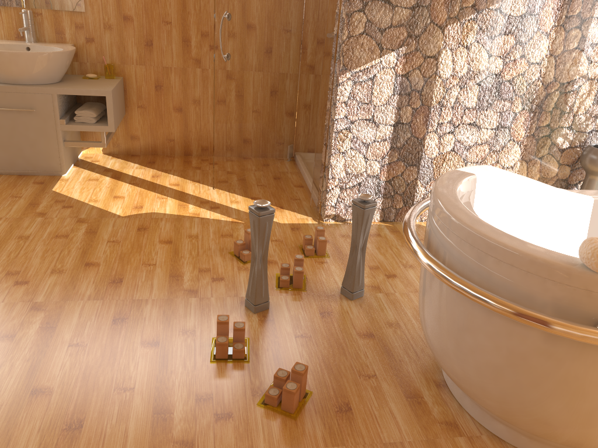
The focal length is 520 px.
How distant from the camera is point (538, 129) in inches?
117

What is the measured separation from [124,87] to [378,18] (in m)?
1.99

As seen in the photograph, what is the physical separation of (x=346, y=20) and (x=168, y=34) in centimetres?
158

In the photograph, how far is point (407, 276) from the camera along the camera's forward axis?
2526 mm

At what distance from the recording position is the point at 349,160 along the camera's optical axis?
9.43 ft

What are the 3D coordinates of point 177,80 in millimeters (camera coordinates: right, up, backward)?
(-880, 1036, -3743)

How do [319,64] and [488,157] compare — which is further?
[319,64]

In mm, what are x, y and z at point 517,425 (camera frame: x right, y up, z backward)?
(634, -585, -1502)

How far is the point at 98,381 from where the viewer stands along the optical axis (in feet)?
5.67

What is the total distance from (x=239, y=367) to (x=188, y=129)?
2478 millimetres

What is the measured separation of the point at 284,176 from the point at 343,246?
3.63 feet

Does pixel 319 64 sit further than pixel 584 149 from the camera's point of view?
Yes

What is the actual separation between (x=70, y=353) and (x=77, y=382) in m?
0.16

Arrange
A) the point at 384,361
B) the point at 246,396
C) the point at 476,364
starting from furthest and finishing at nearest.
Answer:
the point at 384,361, the point at 246,396, the point at 476,364

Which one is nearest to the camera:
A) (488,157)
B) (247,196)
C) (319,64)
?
(488,157)

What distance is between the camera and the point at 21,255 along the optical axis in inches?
95.9

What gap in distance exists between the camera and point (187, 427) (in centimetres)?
158

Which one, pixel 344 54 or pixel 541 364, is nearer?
pixel 541 364

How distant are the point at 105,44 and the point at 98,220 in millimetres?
1445

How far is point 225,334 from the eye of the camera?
1901mm

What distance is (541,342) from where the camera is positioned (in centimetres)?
132

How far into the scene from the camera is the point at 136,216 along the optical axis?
2918 mm

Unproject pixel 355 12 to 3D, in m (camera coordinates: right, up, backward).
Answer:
(0.28, 1.04, -2.55)
